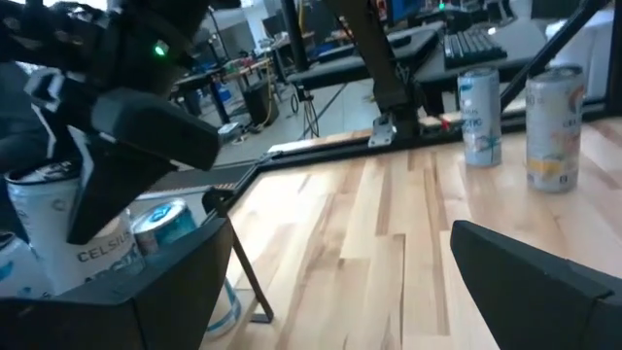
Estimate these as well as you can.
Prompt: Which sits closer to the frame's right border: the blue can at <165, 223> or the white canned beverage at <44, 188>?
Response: The blue can.

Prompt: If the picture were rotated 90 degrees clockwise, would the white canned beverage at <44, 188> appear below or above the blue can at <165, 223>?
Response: Above.

